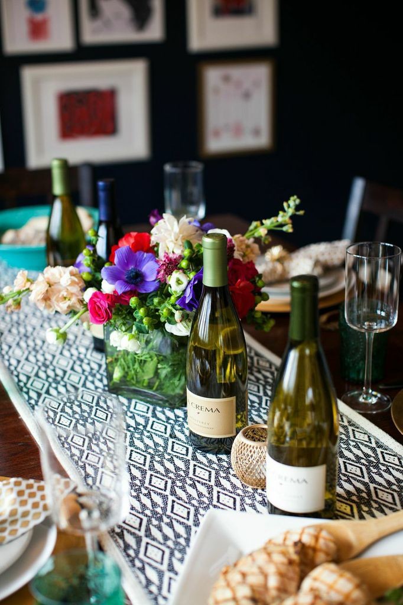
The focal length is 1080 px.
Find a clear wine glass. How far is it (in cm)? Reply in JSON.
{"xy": [371, 308], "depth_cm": 154.4}
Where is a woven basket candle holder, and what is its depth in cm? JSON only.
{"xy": [250, 455], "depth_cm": 137.3}
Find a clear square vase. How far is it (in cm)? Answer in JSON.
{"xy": [149, 369], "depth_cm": 156.8}
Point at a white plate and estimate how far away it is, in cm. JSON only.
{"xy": [322, 291], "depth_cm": 196.6}
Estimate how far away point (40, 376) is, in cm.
170.7
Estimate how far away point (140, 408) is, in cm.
158.0
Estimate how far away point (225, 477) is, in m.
1.413
